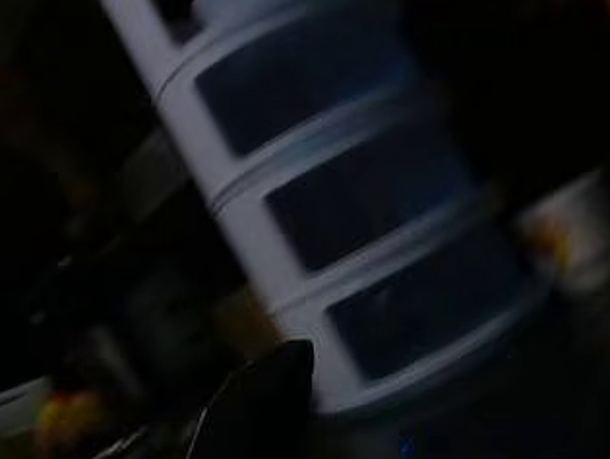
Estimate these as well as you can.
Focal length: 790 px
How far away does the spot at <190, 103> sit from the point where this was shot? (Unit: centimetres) Roughly 65.0 cm from the viewpoint.
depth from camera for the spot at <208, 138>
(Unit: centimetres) Somewhere near 64.9 cm.
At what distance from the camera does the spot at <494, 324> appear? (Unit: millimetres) 603 mm or so.
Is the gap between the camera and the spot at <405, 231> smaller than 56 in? yep
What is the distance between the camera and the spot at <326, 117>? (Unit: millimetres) About 615 mm from the camera.
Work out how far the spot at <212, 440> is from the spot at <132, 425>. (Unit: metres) Around 0.896 m.
